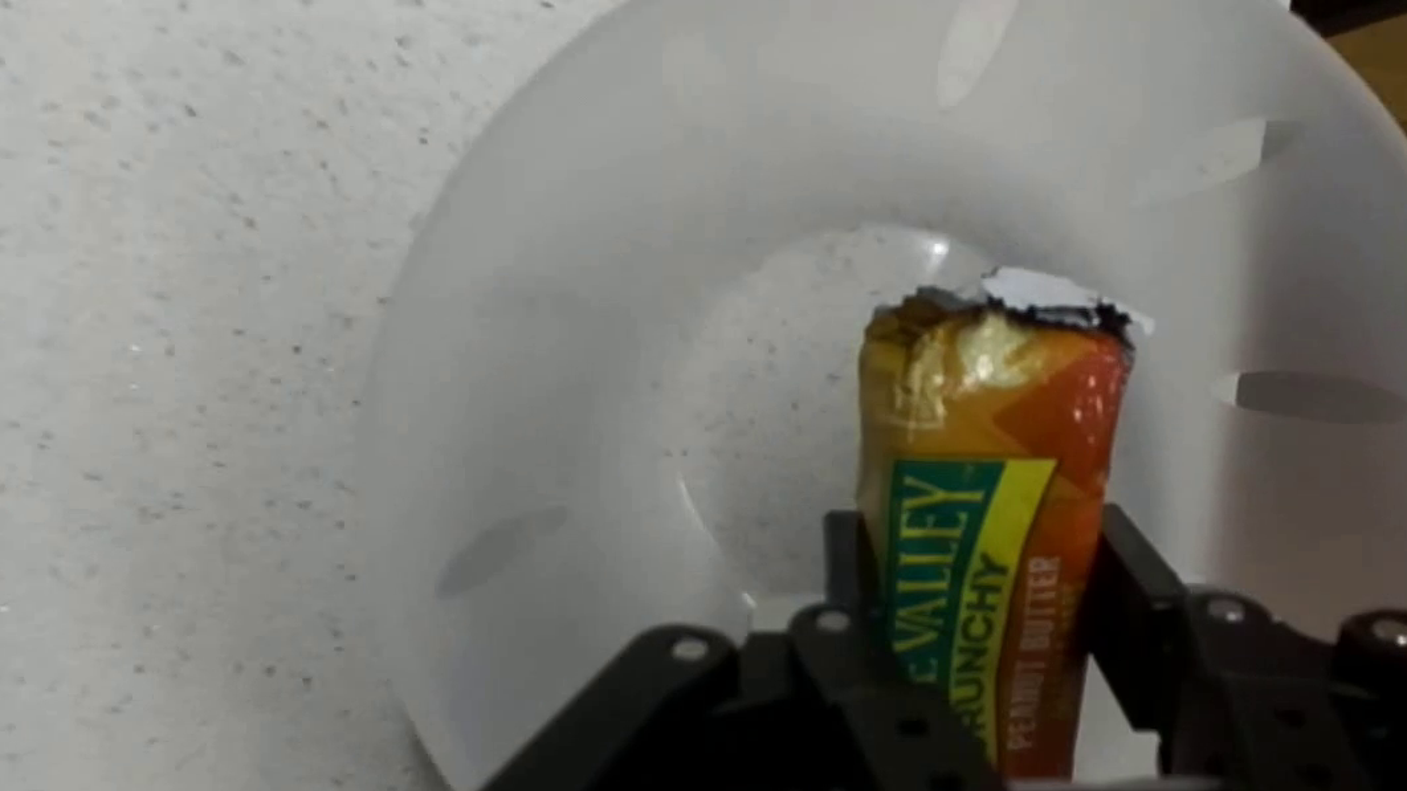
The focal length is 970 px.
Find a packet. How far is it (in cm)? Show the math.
Position in the image: (992, 379)
Edge pixels: (862, 512), (1095, 547)
Apparent span = √((1095 − 862)² + (547 − 512)²) = 236 px
Real span ≈ 3.5 cm
Depth = focal length × real span ÷ apparent span = 970 × 3.5 ÷ 236 = 14.4 cm
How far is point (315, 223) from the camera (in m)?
0.24
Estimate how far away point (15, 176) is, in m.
0.23
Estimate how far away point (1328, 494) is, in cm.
20.4
